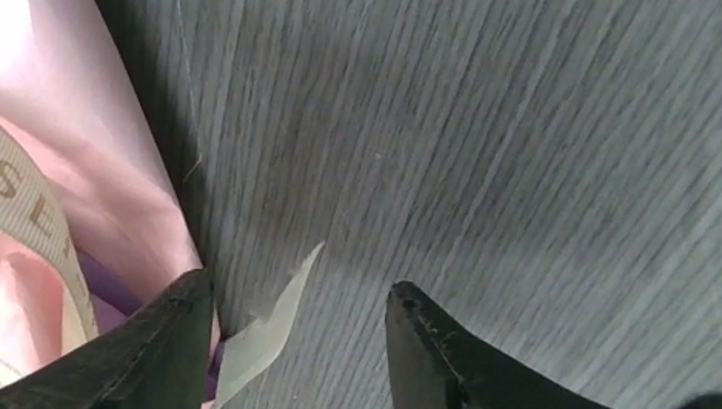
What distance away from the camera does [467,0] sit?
0.128 m

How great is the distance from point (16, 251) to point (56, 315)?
19 mm

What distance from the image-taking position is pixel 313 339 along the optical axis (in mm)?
190

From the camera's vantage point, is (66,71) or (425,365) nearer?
(425,365)

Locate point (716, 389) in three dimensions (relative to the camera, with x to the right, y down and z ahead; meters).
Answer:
(0.078, 0.041, 0.151)

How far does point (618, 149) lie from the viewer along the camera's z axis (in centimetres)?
13.1

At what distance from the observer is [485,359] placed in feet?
0.322

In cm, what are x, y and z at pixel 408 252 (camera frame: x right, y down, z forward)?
(1.1, 1.2, 16.2)

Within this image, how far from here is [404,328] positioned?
0.389 ft

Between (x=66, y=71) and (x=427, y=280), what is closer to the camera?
(x=66, y=71)

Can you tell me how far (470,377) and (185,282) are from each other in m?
0.071

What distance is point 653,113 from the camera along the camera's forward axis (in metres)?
0.125

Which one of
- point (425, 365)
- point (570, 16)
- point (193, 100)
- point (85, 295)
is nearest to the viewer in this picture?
point (425, 365)

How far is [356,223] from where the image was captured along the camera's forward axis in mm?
164

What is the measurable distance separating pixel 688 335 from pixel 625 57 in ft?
0.202

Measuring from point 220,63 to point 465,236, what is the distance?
7.0cm

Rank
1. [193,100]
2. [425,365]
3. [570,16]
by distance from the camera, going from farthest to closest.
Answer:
[193,100], [570,16], [425,365]

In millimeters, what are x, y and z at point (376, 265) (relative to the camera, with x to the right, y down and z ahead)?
(4, 15, 168)

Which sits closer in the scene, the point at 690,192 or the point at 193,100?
the point at 690,192

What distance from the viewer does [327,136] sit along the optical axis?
15.4cm

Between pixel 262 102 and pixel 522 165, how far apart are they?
0.061 meters

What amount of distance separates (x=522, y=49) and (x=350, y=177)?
5.0 centimetres

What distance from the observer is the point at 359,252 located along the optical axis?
168 millimetres
